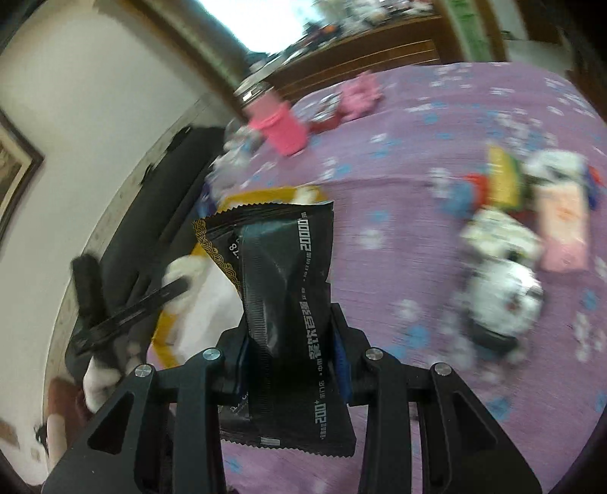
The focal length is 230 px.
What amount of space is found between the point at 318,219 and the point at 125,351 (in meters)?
0.270

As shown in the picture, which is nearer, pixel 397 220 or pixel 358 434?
pixel 358 434

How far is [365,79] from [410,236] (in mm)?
461

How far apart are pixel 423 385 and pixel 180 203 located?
1338mm

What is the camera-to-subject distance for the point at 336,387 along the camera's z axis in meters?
0.090

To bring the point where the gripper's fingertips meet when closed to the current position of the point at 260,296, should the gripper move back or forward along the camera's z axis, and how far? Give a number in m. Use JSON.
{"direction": "back", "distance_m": 0.031}

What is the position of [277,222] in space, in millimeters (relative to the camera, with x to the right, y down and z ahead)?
(-6, -13, 105)

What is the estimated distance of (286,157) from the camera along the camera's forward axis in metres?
0.486

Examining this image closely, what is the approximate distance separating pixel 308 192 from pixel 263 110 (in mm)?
243

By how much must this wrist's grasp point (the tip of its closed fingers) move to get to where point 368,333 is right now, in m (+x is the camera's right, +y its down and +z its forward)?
(0.072, 0.042, 0.076)

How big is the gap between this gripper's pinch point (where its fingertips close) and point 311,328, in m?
0.035

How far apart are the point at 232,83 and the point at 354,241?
5.464 ft

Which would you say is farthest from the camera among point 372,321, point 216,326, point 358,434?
point 216,326

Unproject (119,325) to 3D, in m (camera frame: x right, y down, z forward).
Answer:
(-0.175, 0.075, 0.182)

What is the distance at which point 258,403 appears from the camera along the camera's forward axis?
8.7 cm

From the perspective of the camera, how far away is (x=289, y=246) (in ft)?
0.336

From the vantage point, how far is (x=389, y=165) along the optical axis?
11.78 inches

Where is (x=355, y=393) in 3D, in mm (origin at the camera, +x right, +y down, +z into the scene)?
(21, 46, 64)

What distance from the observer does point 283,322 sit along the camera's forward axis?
0.095 metres

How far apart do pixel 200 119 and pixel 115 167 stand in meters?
0.731

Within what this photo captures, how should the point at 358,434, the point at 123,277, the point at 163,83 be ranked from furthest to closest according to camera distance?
the point at 163,83
the point at 123,277
the point at 358,434

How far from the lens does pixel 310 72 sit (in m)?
0.974

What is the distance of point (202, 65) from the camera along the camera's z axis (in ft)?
3.805

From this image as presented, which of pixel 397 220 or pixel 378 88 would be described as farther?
pixel 378 88

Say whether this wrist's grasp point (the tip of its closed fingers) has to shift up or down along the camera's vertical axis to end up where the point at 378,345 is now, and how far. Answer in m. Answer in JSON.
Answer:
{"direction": "down", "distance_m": 0.051}

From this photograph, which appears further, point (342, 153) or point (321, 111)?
point (321, 111)

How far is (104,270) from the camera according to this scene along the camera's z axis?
0.942 m
